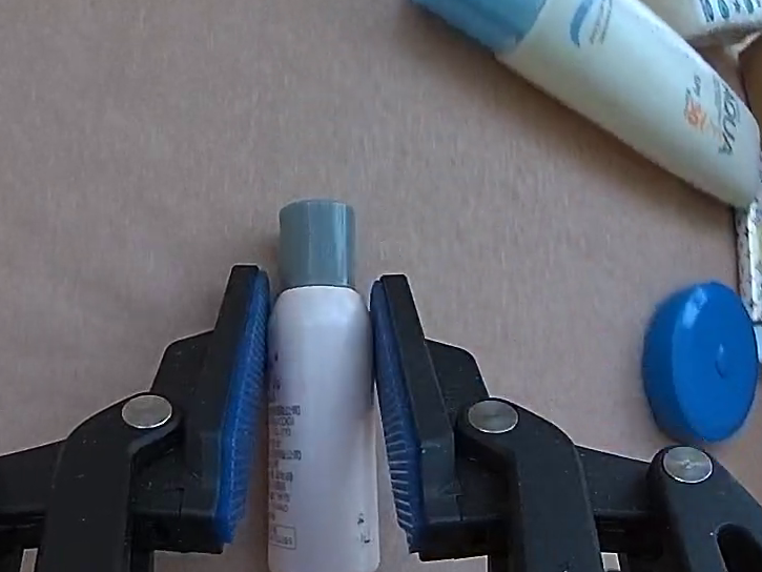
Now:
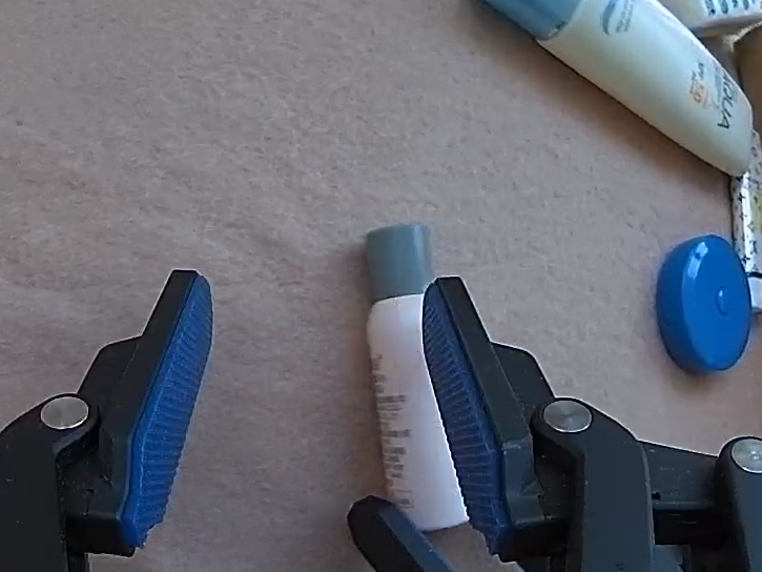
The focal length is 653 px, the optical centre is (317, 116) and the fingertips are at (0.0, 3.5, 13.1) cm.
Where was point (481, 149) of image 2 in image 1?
[419, 190]
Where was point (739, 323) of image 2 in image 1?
[742, 384]
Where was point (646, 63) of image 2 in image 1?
[629, 79]
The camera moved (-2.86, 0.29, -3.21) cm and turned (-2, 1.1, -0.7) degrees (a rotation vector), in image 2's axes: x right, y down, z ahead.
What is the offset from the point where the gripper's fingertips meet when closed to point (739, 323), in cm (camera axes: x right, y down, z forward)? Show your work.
Same point in image 1: (742, 384)
Lens distortion: too large to triangulate
Depth ≈ 20.6 cm
Right of the camera ≈ 16.4 cm
Down from the camera ≈ 8.1 cm
Offset = (right, down, depth) - fingertips = (16.4, 8.1, 20.6) - (0.0, 3.5, 13.1) = (16.4, 4.6, 7.5) cm
Between the fingers? no
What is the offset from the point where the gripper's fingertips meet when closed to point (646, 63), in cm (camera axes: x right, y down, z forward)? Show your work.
Same point in image 1: (629, 79)
Lens distortion: too large to triangulate
Depth ≈ 21.3 cm
Right of the camera ≈ 11.8 cm
Down from the camera ≈ -1.9 cm
Offset = (right, down, depth) - fingertips = (11.8, -1.9, 21.3) - (0.0, 3.5, 13.1) = (11.8, -5.4, 8.2) cm
Between the fingers? no
